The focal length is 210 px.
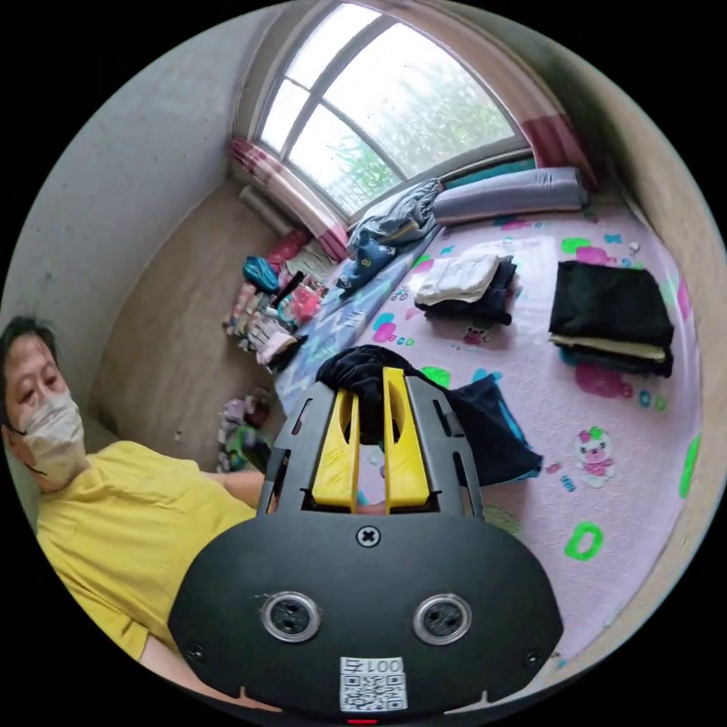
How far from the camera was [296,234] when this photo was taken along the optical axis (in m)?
2.636

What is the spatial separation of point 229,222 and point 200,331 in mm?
1709

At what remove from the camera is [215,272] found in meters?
2.485

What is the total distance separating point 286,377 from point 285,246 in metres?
2.202

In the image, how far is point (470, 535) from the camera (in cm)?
4.2

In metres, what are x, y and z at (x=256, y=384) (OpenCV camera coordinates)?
(-1.817, 0.258, 3.268)

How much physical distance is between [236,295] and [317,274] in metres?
1.308

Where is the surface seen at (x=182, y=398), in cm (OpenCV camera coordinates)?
(-293.1, 47.7, 263.9)

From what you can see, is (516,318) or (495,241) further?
(495,241)

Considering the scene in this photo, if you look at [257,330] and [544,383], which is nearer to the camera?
[544,383]

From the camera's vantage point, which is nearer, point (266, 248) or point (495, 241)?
point (495, 241)

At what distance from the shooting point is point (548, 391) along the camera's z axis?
1.447ft

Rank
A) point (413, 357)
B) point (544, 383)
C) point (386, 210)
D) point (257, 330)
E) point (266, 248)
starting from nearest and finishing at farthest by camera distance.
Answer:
point (544, 383), point (413, 357), point (386, 210), point (257, 330), point (266, 248)

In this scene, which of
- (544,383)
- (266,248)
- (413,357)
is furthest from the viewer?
(266,248)

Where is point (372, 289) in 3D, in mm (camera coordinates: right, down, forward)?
(43, -518, 1342)

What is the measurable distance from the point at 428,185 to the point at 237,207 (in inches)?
113.99

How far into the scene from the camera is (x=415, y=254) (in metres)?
1.267

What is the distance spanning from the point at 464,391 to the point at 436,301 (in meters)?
0.367

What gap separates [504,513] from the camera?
1.192 ft

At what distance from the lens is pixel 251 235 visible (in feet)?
8.552

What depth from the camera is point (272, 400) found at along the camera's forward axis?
131.72 inches

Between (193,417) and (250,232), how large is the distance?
308.2cm

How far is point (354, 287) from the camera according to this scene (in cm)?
149.6
